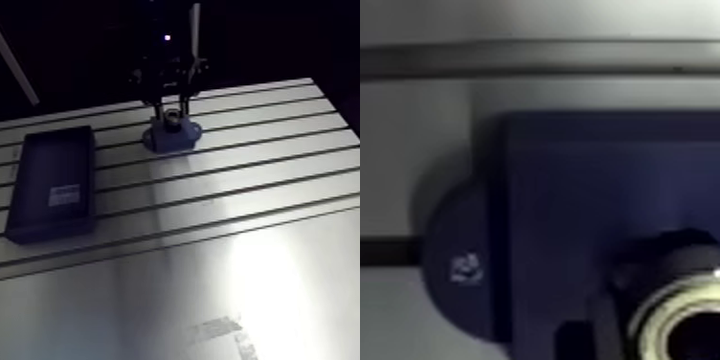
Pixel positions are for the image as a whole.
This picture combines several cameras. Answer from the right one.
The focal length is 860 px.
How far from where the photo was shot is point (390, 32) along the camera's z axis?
0.20 metres

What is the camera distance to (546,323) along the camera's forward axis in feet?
0.66

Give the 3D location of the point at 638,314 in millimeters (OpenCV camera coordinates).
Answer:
(20, 27, 173)

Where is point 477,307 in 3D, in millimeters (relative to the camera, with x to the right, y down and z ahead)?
(-16, 32, 215)

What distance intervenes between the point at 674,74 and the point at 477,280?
0.230 feet

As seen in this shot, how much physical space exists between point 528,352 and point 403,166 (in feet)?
0.18

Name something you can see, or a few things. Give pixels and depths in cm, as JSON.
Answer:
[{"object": "housing", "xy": [649, 186], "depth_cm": 18.8}]

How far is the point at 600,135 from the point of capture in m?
0.19

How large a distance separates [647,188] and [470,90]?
0.05 metres

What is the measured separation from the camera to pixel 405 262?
8.85 inches

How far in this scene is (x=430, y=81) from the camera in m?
0.20

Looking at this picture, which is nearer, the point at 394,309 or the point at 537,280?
the point at 537,280

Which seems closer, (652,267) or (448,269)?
(652,267)

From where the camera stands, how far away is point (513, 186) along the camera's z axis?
0.19 m

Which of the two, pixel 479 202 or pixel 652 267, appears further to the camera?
pixel 479 202

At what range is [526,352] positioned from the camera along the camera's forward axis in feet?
0.66

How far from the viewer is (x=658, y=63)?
0.21 metres

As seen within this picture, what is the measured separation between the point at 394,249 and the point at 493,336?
35mm
